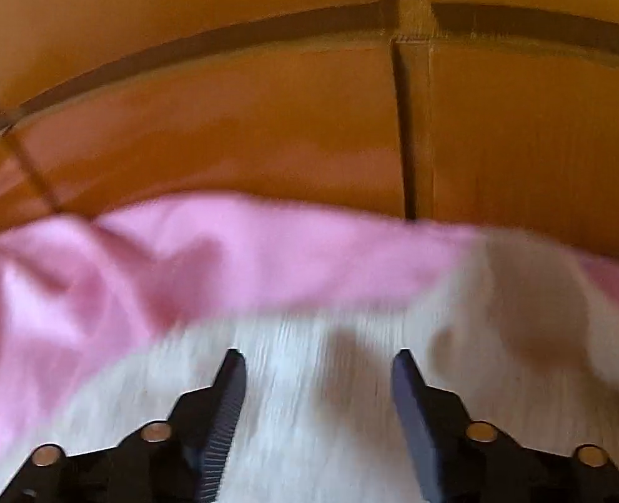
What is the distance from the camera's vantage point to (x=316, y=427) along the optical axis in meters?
0.151

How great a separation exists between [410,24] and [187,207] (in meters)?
0.192

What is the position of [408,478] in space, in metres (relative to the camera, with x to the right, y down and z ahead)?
(0.038, 0.087, 0.127)

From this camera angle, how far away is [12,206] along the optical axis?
0.393 metres

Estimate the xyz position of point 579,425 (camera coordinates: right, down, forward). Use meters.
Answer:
(0.114, 0.072, 0.121)

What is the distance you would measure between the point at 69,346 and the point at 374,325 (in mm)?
212

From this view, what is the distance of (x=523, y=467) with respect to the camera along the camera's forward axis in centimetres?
6.4

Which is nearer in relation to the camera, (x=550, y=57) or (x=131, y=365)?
(x=550, y=57)

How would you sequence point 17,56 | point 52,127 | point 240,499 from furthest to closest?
point 52,127 > point 17,56 > point 240,499

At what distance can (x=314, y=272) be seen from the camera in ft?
0.753

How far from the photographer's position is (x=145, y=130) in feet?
0.859

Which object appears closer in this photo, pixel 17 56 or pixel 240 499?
pixel 240 499

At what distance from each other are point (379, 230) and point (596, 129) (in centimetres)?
14.7

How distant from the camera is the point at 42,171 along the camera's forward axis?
1.083 feet

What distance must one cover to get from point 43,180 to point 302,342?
1.142 ft

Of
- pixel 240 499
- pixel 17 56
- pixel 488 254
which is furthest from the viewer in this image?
pixel 17 56

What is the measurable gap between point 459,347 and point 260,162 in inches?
6.86

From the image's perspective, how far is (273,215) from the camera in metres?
0.251

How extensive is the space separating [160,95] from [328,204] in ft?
0.459

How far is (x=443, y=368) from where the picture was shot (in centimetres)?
15.4

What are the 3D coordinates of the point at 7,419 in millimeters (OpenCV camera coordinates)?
(-227, 122, 201)

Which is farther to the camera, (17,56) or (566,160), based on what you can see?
(17,56)

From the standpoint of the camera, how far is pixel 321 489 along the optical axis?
132 mm
